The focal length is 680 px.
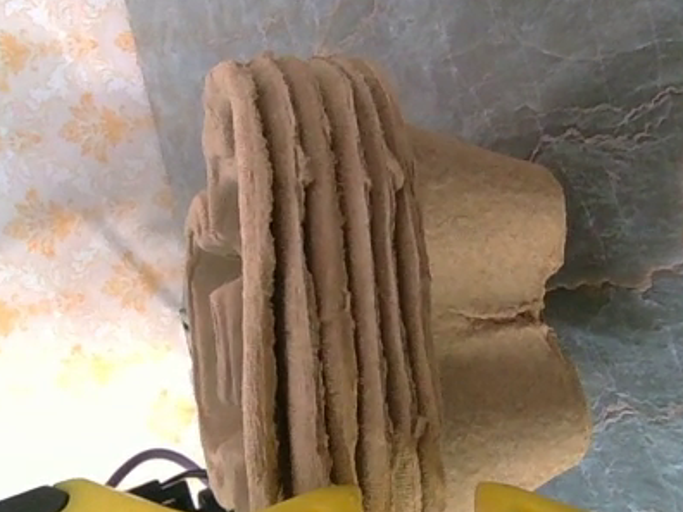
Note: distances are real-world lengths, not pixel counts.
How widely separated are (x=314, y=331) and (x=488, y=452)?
4.9 cm

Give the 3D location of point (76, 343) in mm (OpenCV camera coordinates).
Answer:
(-236, 79, 634)

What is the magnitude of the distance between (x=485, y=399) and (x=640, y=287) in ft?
0.150

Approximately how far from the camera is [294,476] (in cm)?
10.2

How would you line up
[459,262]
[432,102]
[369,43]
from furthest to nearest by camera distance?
[369,43]
[432,102]
[459,262]

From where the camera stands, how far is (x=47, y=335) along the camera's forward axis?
0.623 meters

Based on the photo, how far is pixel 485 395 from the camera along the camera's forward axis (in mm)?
131

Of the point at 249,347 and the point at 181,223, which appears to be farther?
the point at 181,223

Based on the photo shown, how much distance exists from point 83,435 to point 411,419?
614 millimetres

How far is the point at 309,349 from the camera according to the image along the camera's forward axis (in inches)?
3.97

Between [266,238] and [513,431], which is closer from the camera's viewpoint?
[266,238]

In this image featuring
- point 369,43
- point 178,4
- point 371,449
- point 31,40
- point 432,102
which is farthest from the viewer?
point 31,40

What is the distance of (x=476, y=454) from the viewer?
0.415 feet

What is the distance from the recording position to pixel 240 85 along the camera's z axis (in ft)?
0.354

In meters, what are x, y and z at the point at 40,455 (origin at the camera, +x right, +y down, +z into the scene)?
(-0.268, 0.180, 0.635)

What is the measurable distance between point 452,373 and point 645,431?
5.9cm

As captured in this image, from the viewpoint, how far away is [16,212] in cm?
59.9

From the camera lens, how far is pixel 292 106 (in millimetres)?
107

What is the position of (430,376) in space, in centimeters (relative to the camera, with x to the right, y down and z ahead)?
(1.5, 2.0, 10.9)

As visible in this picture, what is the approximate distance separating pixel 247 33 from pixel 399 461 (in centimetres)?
26.1

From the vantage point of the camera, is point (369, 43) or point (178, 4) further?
point (178, 4)

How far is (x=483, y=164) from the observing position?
13.5 centimetres
